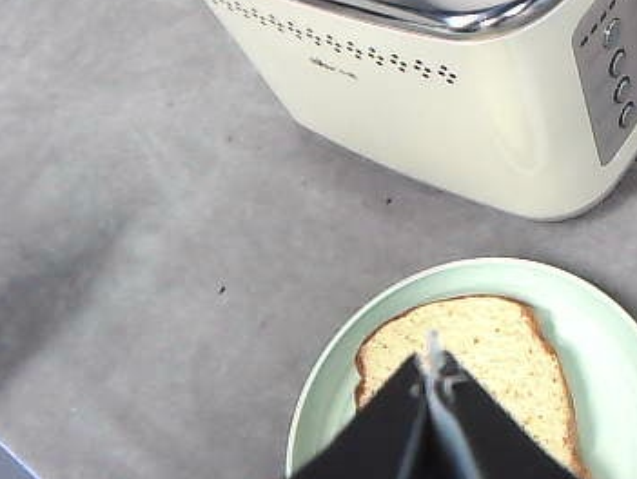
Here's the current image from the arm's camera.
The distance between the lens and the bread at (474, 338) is 43.2 centimeters.
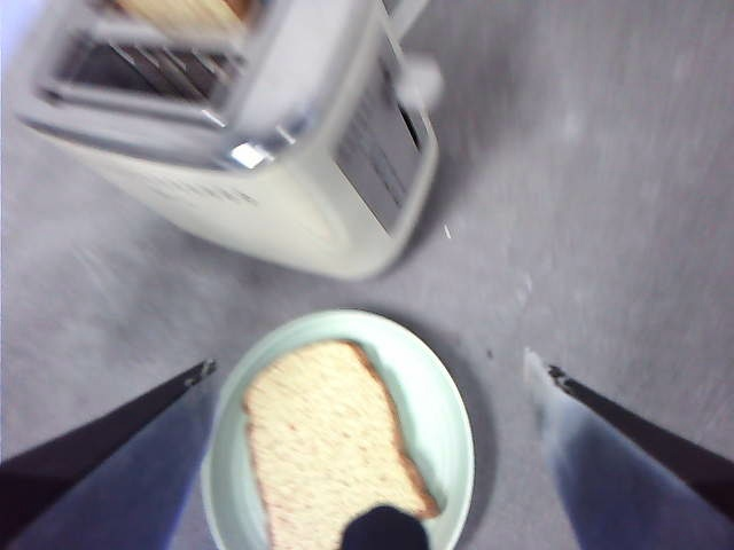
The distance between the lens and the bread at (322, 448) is 36.3 centimeters.
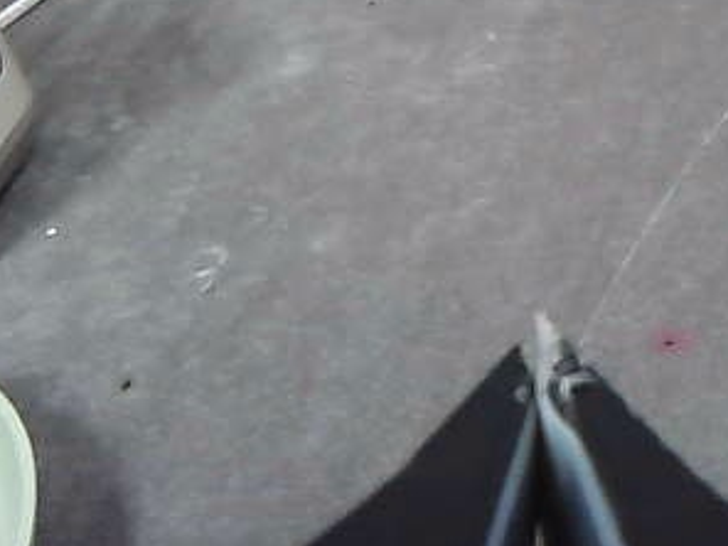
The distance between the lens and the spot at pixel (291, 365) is 33.6 centimeters.
